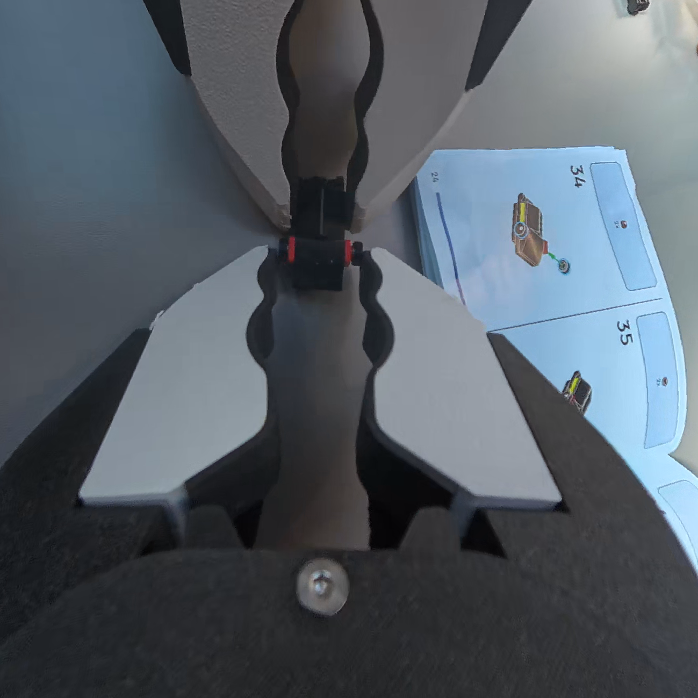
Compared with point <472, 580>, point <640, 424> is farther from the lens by 12.8 cm.
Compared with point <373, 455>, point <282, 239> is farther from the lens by 5.6 cm.
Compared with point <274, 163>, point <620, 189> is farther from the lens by 7.1 cm.
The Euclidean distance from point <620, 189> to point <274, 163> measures 15.3 cm.
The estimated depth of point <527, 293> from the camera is 16.2 cm.
